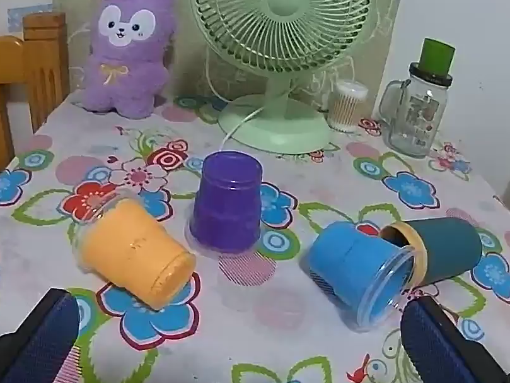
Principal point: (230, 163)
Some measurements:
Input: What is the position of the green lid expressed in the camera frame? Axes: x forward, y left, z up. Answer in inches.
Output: [19.9, -12.0, 7.5]
